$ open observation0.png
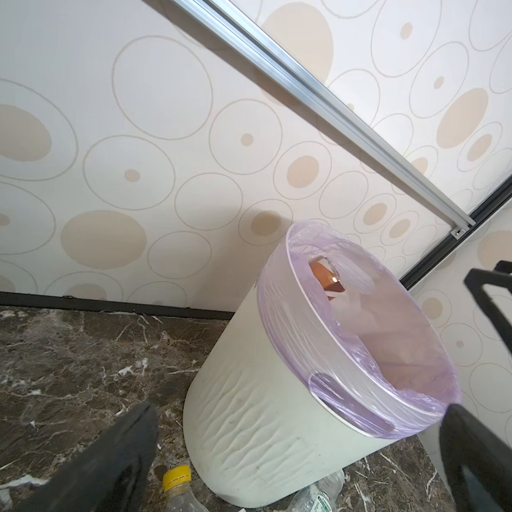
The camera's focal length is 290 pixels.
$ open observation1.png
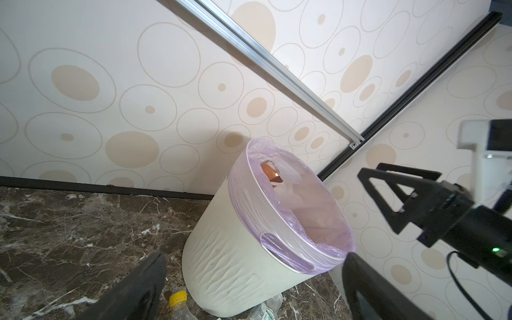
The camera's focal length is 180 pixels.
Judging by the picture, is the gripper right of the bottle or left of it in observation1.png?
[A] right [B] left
[A] right

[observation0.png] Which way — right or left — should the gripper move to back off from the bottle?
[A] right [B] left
[A] right

